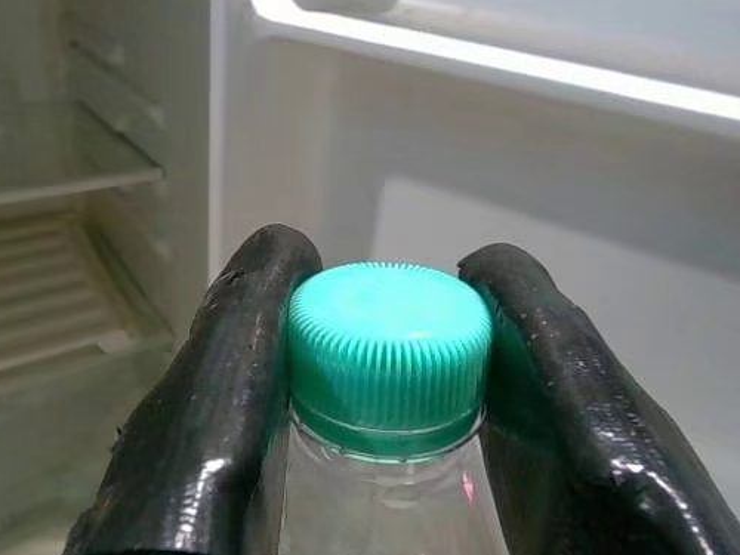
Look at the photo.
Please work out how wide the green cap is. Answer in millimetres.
~26 millimeters.
